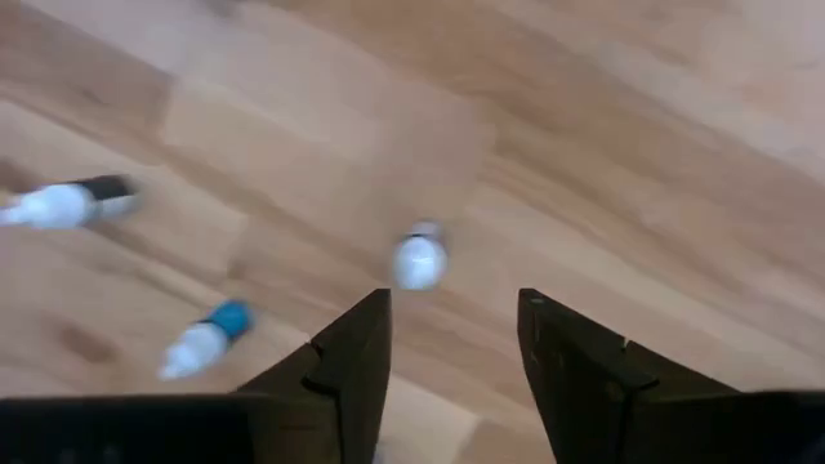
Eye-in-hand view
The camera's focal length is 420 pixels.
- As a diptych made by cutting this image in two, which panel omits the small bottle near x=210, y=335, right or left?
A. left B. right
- B.
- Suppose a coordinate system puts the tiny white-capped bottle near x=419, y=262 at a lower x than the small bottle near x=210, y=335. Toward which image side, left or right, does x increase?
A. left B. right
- A.
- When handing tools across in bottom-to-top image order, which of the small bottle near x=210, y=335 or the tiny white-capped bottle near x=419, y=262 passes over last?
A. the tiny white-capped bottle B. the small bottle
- A.
